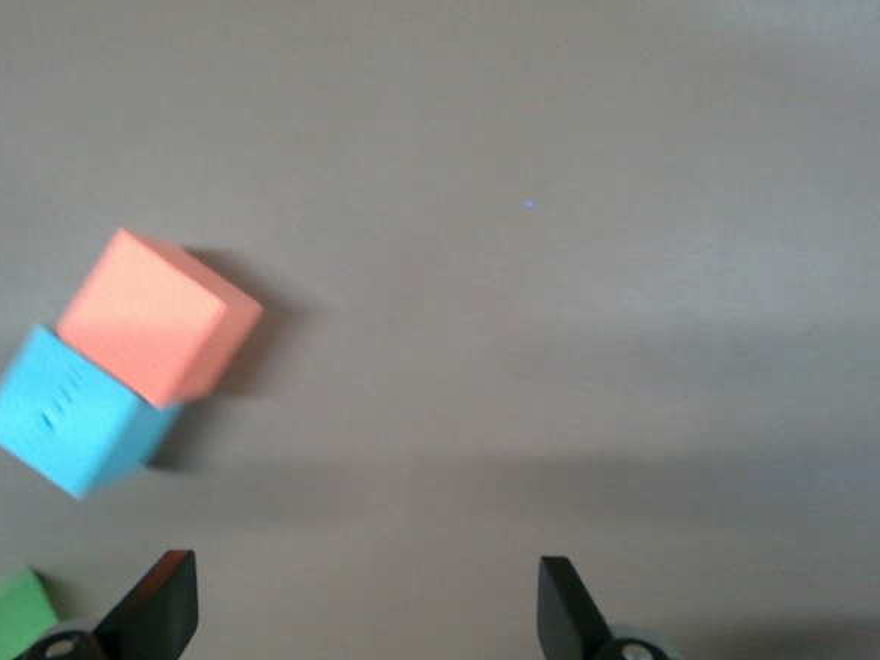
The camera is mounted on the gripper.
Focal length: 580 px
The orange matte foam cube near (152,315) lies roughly 0.172 m from the fingertips.
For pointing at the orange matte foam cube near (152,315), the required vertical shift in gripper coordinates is up.
